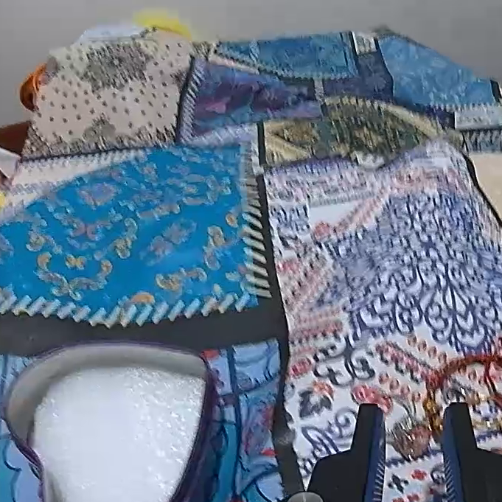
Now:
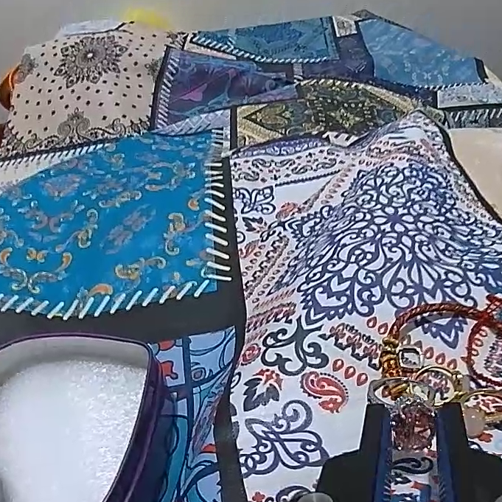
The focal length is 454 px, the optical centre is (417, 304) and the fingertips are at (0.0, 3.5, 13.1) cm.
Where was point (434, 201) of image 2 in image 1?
[463, 229]
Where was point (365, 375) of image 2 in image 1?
[408, 388]
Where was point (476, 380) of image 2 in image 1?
out of view
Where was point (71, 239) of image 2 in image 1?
[110, 248]
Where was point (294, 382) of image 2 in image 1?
[345, 393]
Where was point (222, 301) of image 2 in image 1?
[263, 315]
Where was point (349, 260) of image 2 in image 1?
[389, 283]
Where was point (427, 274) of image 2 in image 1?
[459, 299]
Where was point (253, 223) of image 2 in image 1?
[289, 241]
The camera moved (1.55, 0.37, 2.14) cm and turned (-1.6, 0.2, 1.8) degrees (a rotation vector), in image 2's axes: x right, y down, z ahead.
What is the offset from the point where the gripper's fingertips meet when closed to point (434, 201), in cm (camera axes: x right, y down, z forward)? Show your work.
In image 1: (463, 229)
Lens distortion: small
Corrected for the turn = (463, 229) rotated by (1.6, -0.2, -1.8) degrees = (459, 215)
Parallax in x = 459 - 434 = 25 px
Pixels from centre = 459 - 417 = 42 px
Depth = (focal length * move right - pixels from centre * move ahead) / parallax = (454 * 1.55 - 42 * 2.14) / 25 = (703.7 - 89.88) / 25 = 613.82 / 25 = 24.6 cm
Right of the camera = (x - centre x) * depth / focal length = (434 - 417) * 24.6 / 454 = 0.9 cm
Down from the camera = (y - centre y) * depth / focal length = (201 - 304) * 24.6 / 454 = -5.6 cm
Offset = (right, down, depth) - fingertips = (0.9, -5.6, 24.6) - (0.0, 3.5, 13.1) = (0.9, -9.1, 11.5) cm
Between the fingers? no
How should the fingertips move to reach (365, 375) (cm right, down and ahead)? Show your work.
In image 1: (408, 388)
Lens distortion: small
Corrected for the turn = (408, 388) rotated by (1.6, -0.2, -1.8) degrees = (409, 375)
Parallax in x = 409 - 365 = 44 px
Pixels from centre = 409 - 417 = -8 px
Depth = (focal length * move right - pixels from centre * move ahead) / parallax = (454 * 1.55 - (-8) * 2.14) / 44 = (703.7 - (-17.12)) / 44 = 720.82 / 44 = 16.4 cm
Right of the camera = (x - centre x) * depth / focal length = (365 - 417) * 16.4 / 454 = -1.9 cm
Down from the camera = (y - centre y) * depth / focal length = (375 - 304) * 16.4 / 454 = 2.6 cm
Offset = (right, down, depth) - fingertips = (-1.9, 2.6, 16.4) - (0.0, 3.5, 13.1) = (-1.9, -0.9, 3.3) cm
Between the fingers? no
